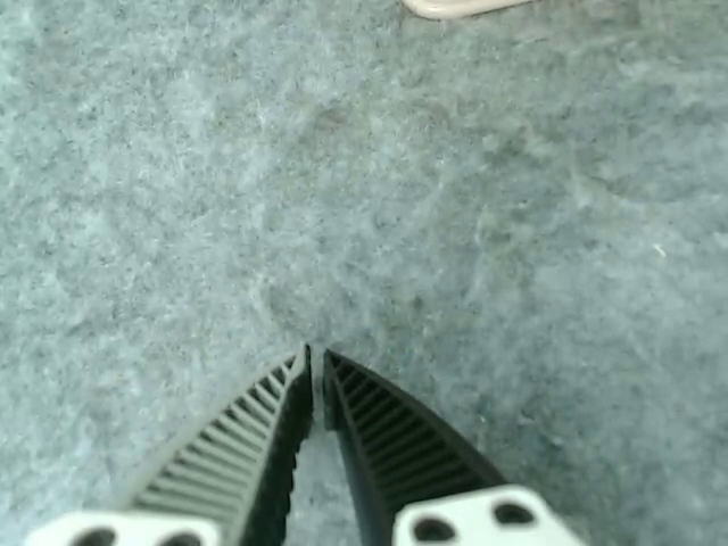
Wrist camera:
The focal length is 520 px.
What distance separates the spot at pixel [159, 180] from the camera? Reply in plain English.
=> The depth at the spot at pixel [159, 180] is 15.5 cm.
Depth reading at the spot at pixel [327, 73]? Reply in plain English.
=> From the viewpoint of this photo, the spot at pixel [327, 73] is 15.8 cm away.
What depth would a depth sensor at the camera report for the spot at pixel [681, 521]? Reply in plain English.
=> The spot at pixel [681, 521] sits 12.4 cm from the camera.
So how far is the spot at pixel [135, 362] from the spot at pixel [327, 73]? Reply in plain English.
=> The estimated distance from the spot at pixel [327, 73] to the spot at pixel [135, 362] is 10.1 cm.
